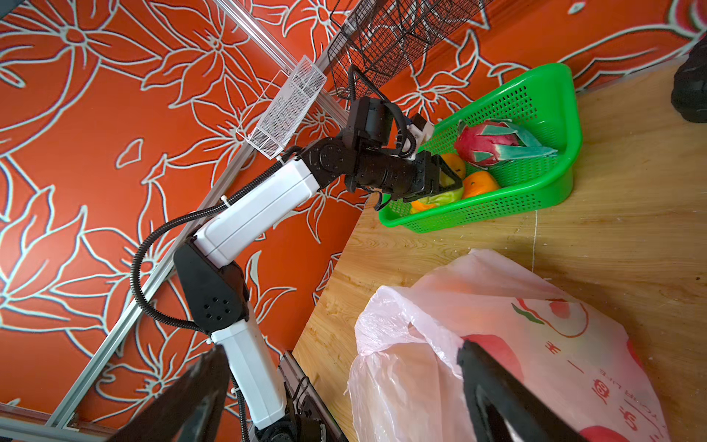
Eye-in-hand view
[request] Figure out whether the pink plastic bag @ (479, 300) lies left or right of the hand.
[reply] I'm going with right.
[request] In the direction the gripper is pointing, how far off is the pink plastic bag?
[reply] 13.8 cm forward.
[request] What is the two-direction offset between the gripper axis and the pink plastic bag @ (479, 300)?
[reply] Go 14.9 cm right and 11.2 cm down.
